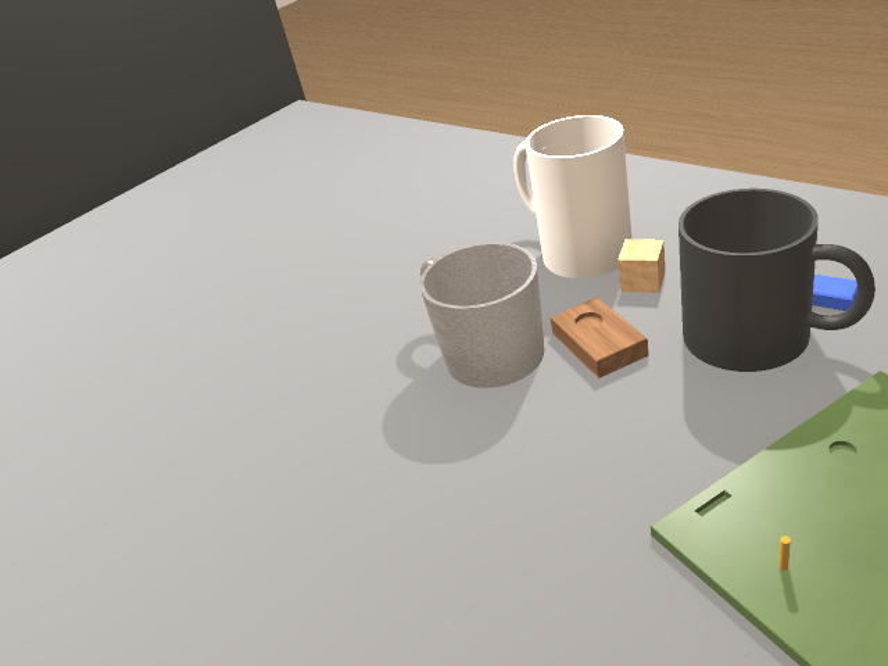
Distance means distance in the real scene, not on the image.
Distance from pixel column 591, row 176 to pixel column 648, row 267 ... 8.1 centimetres
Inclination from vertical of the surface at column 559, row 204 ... 0°
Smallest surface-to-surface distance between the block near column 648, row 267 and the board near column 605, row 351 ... 3.2 centimetres
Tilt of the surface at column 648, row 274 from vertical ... 0°
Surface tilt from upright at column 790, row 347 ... 0°
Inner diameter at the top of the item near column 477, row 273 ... 7.7 centimetres
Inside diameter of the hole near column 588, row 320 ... 2.1 centimetres
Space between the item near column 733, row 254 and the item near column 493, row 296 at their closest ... 9.5 centimetres
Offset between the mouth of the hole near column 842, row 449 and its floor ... 0.3 centimetres
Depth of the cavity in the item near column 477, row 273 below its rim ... 7.0 centimetres
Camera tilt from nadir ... 55°
